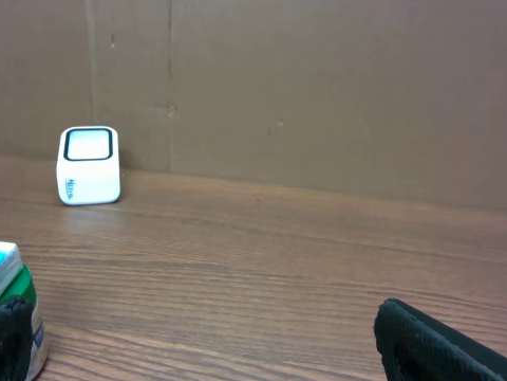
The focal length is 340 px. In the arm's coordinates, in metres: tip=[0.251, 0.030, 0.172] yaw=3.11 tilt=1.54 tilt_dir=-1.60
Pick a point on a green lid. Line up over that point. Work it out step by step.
Green lid: pixel (21, 287)
Where the gripper would land: below the image
Error right in the image ≈ -0.132 m
Error up in the image ≈ 0.116 m
Image right, in the arm's axes = (cos(yaw), sin(yaw)) = (cos(3.11), sin(3.11)) = (-1.000, 0.032)
Image up, in the arm's axes = (-sin(yaw), cos(yaw)) = (-0.032, -1.000)
Move = error right · image right + error up · image up = -0.132 · (-1.000, 0.032) + 0.116 · (-0.032, -1.000) = (0.128, -0.120) m
Goal = tip + move = (0.251, 0.030) + (0.128, -0.120) = (0.379, -0.090) m
Distance to move = √(0.128² + (-0.120)²) = 0.175 m
Already lined up (within 0.02 m)? 0.175 ≥ 0.02, so no
